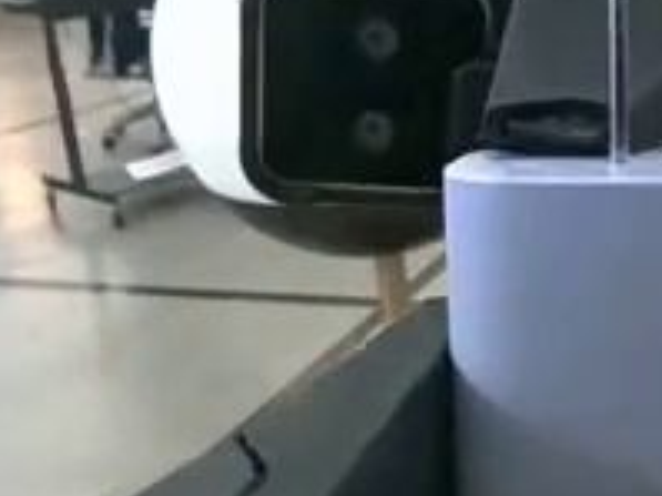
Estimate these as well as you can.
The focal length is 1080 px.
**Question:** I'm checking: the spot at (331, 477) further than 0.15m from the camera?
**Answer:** no

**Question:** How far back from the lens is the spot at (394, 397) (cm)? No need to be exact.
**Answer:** The camera is 8cm from the spot at (394, 397).

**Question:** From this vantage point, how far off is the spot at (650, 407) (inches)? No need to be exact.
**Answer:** Roughly 3in.

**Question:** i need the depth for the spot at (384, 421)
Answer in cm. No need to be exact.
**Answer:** Somewhere near 8cm.

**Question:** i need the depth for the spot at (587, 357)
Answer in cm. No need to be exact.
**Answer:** 9cm or so.

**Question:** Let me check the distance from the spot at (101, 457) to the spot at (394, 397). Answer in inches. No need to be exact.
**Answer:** It comes to 106in.

